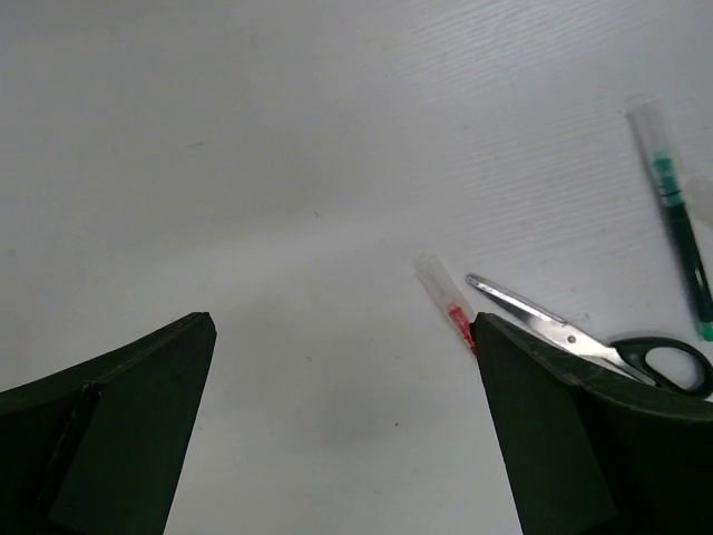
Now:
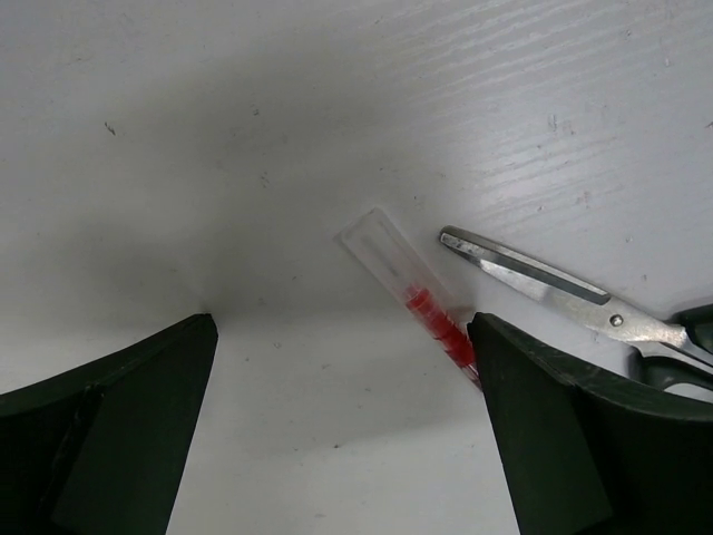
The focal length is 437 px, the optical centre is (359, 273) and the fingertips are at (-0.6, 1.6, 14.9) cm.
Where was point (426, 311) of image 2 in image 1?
[459, 319]
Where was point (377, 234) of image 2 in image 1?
[434, 269]
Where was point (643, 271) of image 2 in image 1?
[585, 311]
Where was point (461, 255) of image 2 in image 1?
[478, 290]
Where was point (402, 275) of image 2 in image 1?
[447, 296]
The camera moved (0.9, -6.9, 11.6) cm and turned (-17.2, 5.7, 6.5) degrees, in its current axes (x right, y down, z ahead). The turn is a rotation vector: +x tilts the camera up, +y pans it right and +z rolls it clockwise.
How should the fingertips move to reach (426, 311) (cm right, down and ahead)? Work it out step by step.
In image 1: (459, 319)
Lens distortion: small
Corrected for the turn = (459, 319) rotated by (17.2, -5.7, -6.5) degrees = (412, 178)
Shift in y = 178 - 311 = -133 px
Pixels from centre = 178 - 273 = -95 px
Depth = (focal length * move down - pixels from centre * move ahead) / shift = (437 * (-6.9) - (-95) * 11.6) / (-133) = (-3015.3 - (-1102)) / (-133) = -1913.3 / (-133) = 14.4 cm
Right of the camera = (x - centre x) * depth / focal length = (426 - 359) * 14.4 / 437 = 2.2 cm
Down from the camera = (y - centre y) * depth / focal length = (311 - 273) * 14.4 / 437 = 1.3 cm
From the fingertips = (right, down, depth) - fingertips = (2.2, 1.3, 14.4) - (-0.6, 1.6, 14.9) = (2.8, -0.3, -0.5) cm
Between the fingers? maybe
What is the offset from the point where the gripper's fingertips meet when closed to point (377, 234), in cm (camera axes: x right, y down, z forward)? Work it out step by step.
In image 1: (434, 269)
Lens distortion: small
Corrected for the turn = (434, 269) rotated by (17.2, -5.7, -6.5) degrees = (384, 128)
Shift in y = 128 - 234 = -106 px
Pixels from centre = 128 - 273 = -145 px
Depth = (focal length * move down - pixels from centre * move ahead) / shift = (437 * (-6.9) - (-145) * 11.6) / (-106) = (-3015.3 - (-1682)) / (-106) = -1333.3 / (-106) = 12.6 cm
Right of the camera = (x - centre x) * depth / focal length = (377 - 359) * 12.6 / 437 = 0.5 cm
Down from the camera = (y - centre y) * depth / focal length = (234 - 273) * 12.6 / 437 = -1.1 cm
From the fingertips = (right, down, depth) - fingertips = (0.5, -1.1, 12.6) - (-0.6, 1.6, 14.9) = (1.1, -2.7, -2.3) cm
Between the fingers? no
